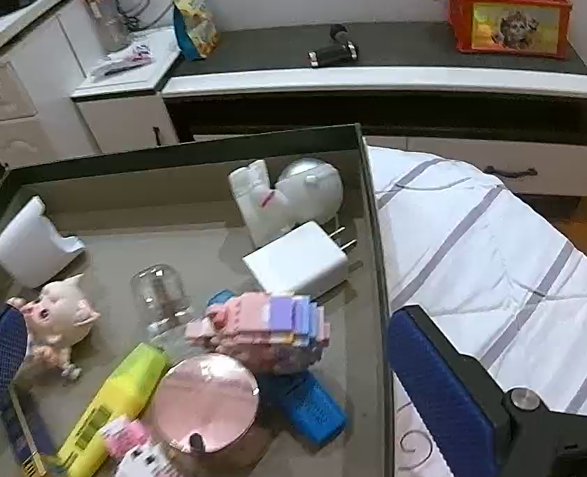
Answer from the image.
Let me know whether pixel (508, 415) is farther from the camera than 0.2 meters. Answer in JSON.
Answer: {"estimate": false}
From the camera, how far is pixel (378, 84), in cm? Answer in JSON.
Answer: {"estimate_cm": 93.6}
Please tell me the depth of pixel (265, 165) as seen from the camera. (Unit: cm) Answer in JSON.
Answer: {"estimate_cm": 28.4}
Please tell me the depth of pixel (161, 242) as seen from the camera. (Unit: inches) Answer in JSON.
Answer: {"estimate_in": 11.7}
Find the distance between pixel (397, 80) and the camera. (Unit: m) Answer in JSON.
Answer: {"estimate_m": 0.935}
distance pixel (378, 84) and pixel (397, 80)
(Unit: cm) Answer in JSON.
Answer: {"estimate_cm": 4.8}
